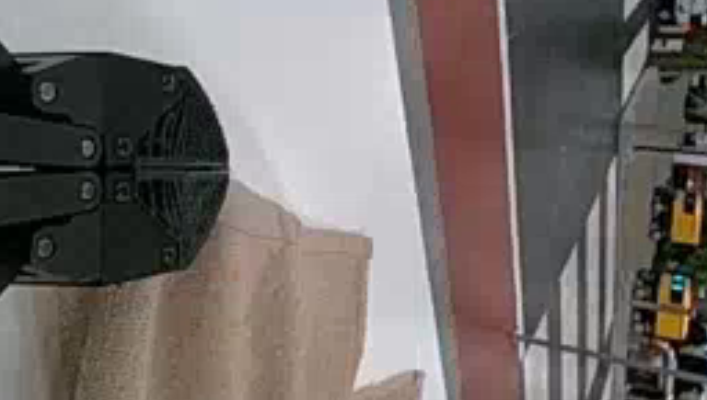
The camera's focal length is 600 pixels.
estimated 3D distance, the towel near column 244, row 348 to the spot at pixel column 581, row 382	19ft
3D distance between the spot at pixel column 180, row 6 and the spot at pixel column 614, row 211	22ft
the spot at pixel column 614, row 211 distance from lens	21ft
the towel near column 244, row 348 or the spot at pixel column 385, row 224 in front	the towel near column 244, row 348
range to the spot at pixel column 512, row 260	12ft
